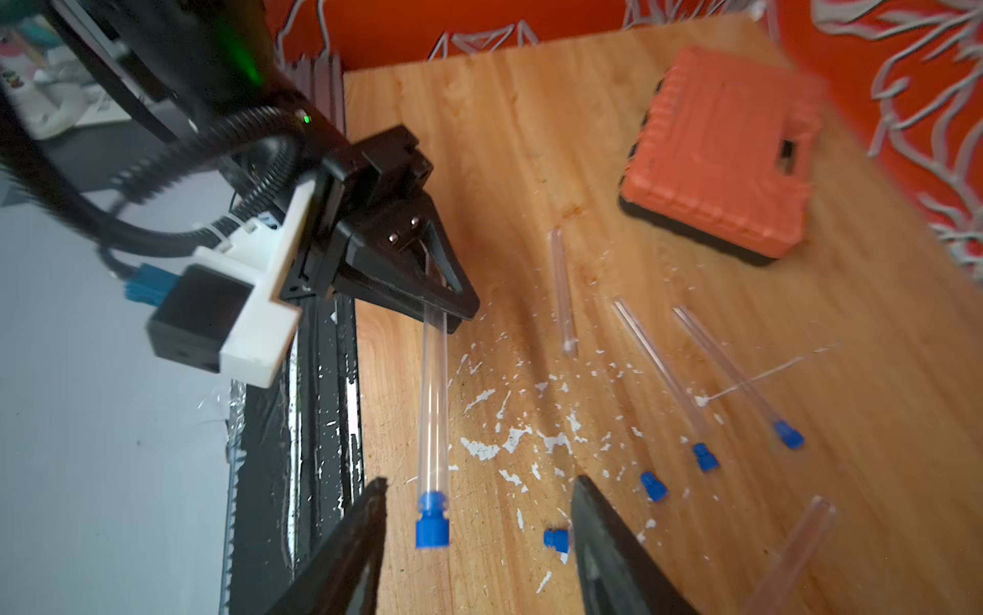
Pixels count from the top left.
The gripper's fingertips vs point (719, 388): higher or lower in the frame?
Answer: lower
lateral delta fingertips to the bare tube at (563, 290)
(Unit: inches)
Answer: right 3.7
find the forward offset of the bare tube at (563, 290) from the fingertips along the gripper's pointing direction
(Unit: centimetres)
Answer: 30.1
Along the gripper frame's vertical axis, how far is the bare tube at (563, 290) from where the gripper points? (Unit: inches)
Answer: down 3.2
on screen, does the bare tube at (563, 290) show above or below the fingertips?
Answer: above
